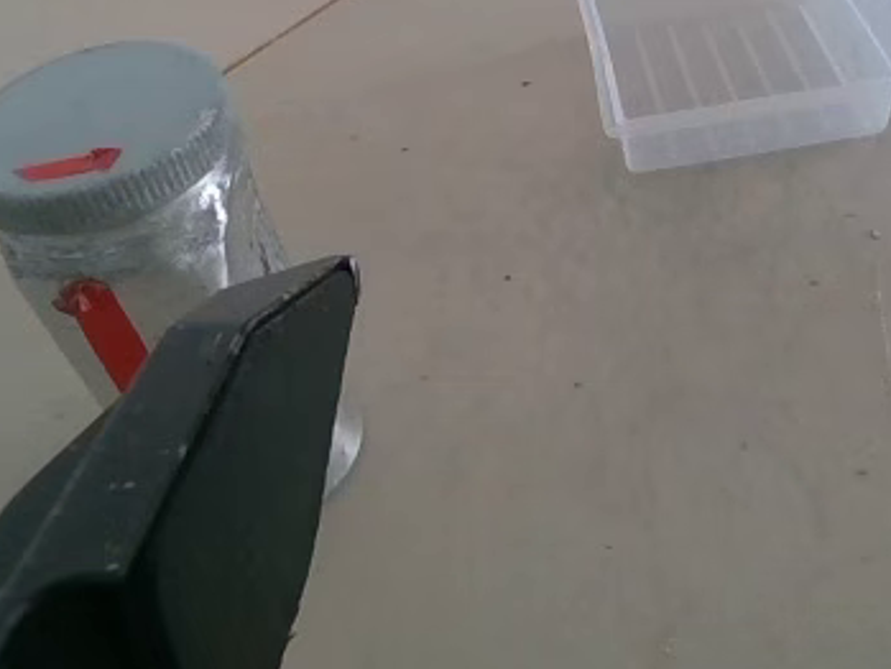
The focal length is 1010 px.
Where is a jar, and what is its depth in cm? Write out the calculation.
Location: (162, 284)
Opposite edges: (8, 272), (241, 139)
Span in pixels = √((241 − 8)² + (272 − 139)²) = 268 px
Actual span ≈ 4.9 cm
Distance = focal length × actual span / span in pixels = 1010 × 4.9 / 268 = 18.5 cm
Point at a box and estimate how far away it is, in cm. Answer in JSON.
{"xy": [741, 21], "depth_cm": 37.0}
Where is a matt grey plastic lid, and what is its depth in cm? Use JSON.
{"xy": [93, 131], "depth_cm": 18.6}
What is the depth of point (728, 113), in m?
0.304
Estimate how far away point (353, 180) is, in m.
0.326
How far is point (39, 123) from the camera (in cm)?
18.6
